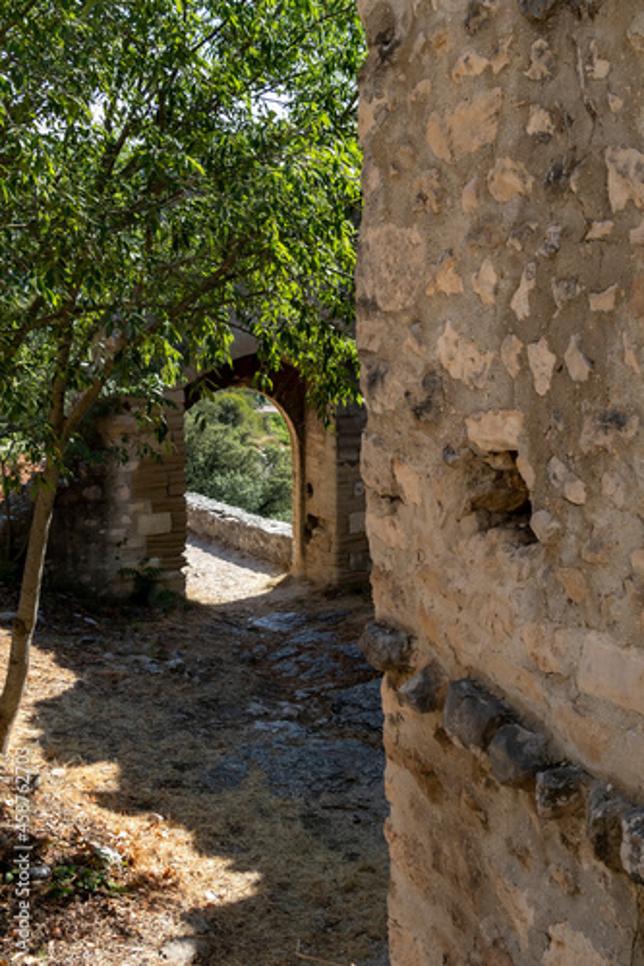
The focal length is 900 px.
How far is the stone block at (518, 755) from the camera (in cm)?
167.9
